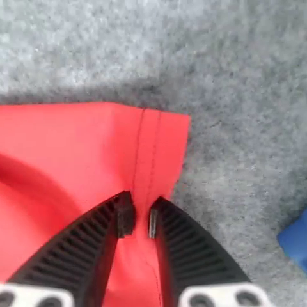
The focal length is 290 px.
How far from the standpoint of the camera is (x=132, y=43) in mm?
123

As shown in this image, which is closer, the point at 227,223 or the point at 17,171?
the point at 17,171

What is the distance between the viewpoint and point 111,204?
12.0 cm

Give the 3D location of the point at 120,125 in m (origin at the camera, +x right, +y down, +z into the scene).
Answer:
(-0.014, -0.012, 0.125)

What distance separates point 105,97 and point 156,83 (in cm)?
2.4

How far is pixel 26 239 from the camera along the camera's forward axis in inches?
5.50

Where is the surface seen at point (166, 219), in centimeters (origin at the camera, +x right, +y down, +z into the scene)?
(0.5, 2.6, 11.2)

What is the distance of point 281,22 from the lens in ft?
0.391

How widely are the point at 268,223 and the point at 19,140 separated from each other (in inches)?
5.13

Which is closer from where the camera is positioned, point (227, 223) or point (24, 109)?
point (24, 109)

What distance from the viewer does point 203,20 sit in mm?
119

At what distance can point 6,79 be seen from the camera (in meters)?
0.130

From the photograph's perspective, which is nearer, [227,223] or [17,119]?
[17,119]

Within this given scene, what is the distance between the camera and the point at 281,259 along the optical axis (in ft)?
0.532

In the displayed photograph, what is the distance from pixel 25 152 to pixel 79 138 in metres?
0.025

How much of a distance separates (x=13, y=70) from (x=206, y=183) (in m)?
0.105

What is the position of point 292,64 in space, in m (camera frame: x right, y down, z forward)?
(0.060, -0.038, 0.125)

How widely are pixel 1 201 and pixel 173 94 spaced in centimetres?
9.4

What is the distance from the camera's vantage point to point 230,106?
132 millimetres

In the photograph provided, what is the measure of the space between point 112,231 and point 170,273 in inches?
1.28

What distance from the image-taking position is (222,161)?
14.2cm
